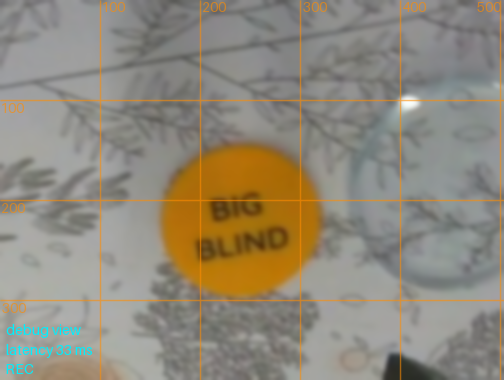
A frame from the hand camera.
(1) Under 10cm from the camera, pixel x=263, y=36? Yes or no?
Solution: no
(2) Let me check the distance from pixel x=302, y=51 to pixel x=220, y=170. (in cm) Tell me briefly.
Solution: Around 4cm, point to point.
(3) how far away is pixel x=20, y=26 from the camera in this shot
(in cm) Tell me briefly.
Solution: Depth: 22cm.
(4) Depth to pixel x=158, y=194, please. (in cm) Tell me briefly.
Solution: Its depth is about 23cm.
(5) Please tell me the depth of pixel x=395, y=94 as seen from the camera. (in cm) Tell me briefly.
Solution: Approximately 23cm.
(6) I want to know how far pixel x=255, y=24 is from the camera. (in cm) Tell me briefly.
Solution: The camera is 22cm from pixel x=255, y=24.
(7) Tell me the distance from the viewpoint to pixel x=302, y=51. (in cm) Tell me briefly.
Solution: About 22cm from the camera.
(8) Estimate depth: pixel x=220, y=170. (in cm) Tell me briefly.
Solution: That's 23cm.
